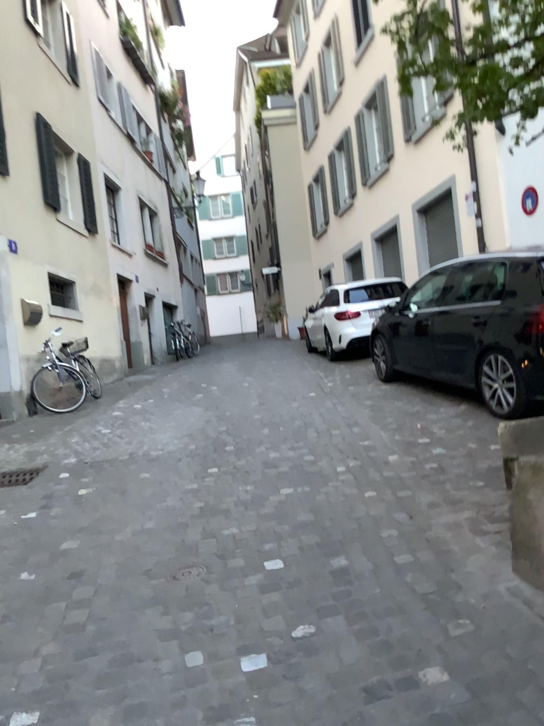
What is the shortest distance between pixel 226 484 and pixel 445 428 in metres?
1.71

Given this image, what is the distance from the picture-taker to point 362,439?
4562 mm

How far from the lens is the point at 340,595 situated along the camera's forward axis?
7.79 ft

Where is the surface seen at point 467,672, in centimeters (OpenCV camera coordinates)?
(61, 98, 186)

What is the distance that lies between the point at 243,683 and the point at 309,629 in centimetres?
33

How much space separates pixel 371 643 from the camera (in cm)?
206

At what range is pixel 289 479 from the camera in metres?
3.89

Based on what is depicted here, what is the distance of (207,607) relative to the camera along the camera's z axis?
2.42m

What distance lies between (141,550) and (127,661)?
0.93 metres

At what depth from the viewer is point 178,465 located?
4.52 m

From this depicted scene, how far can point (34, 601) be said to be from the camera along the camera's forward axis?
8.73 feet

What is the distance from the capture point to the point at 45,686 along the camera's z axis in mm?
2066

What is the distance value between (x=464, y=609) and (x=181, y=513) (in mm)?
1813

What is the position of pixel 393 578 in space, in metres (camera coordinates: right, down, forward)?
(0.50, 0.91, 2.44)

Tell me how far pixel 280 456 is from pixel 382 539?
5.48 ft

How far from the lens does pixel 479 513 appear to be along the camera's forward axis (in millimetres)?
2949

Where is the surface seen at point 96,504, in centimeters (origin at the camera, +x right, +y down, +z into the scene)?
(-110, 95, 381)
